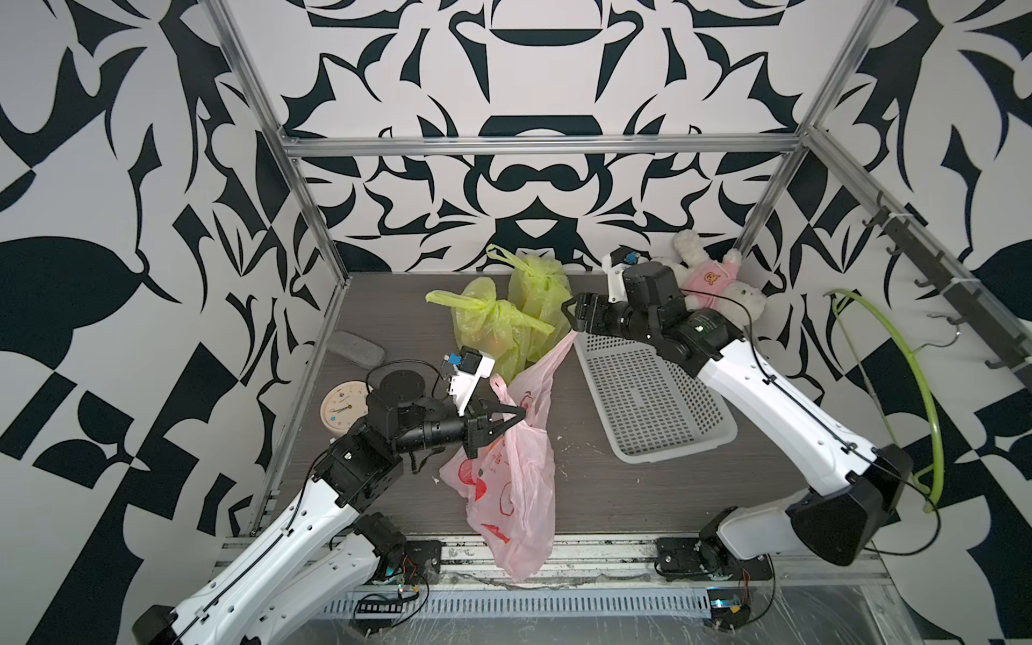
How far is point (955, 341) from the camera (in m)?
0.583
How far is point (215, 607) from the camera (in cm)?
40.7
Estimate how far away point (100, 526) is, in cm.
53.7
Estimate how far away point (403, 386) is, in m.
0.514
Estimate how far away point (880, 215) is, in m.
0.713
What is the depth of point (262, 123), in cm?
88.6
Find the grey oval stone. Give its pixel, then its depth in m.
(367, 355), 1.008 m
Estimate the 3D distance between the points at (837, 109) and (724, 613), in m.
1.018
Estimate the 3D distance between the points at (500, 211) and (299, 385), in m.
0.695
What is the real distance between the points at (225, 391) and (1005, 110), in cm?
132.9
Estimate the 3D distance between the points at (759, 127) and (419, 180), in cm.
81.0
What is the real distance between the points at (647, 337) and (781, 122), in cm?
71.9
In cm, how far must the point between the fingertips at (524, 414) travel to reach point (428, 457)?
15.7
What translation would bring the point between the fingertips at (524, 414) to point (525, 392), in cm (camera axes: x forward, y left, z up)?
18.4, -0.5, 0.0
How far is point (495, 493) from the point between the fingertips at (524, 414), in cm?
18.7
